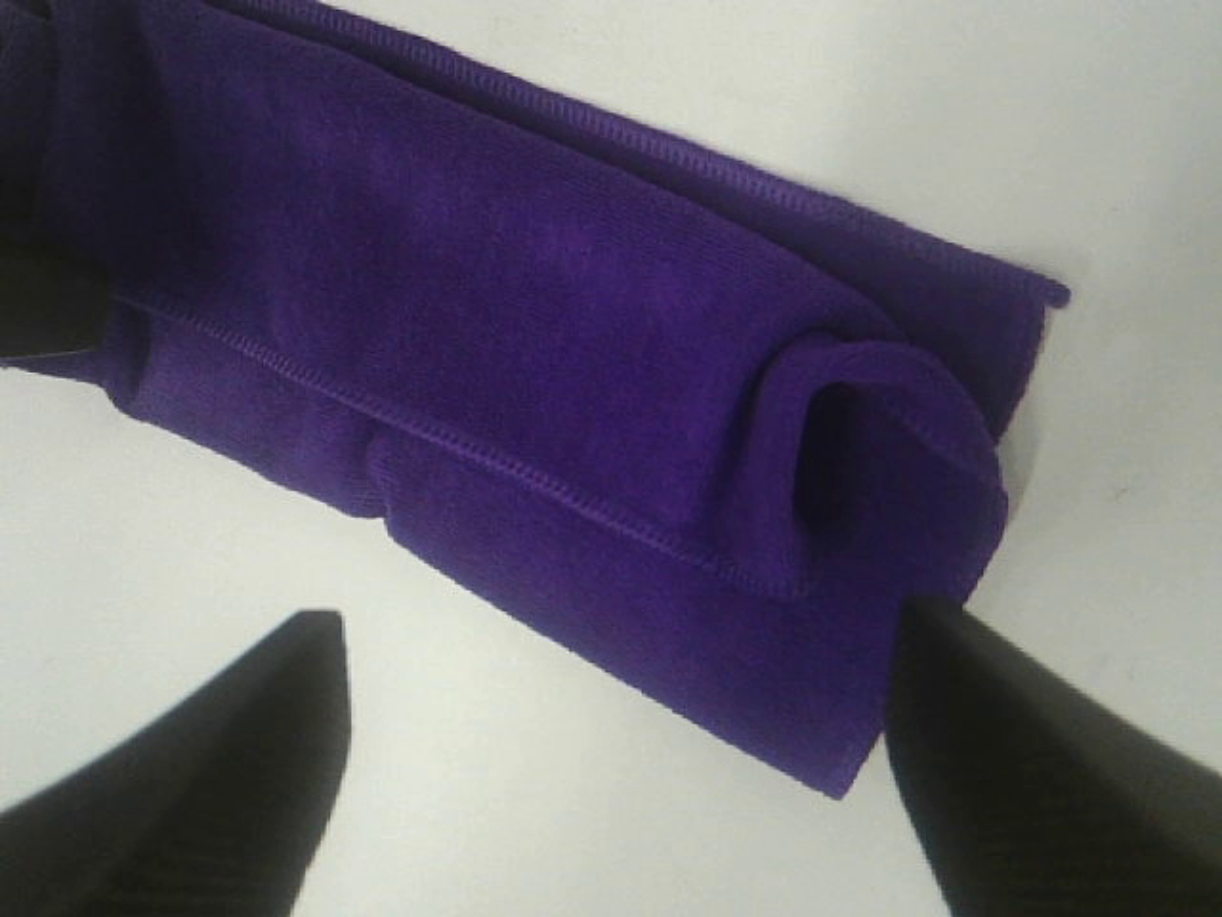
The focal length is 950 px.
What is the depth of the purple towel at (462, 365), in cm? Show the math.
Real size: about 12.7 cm
Edges: (396, 537), (565, 100)
Apparent size = sqrt((565 - 396)^2 + (537 - 100)^2) = 469 px
Depth = focal length * real size / apparent size = 950 * 12.7 / 469 = 25.7 cm
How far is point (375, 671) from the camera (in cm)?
27.6
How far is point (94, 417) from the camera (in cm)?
29.1
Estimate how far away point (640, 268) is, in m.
0.24
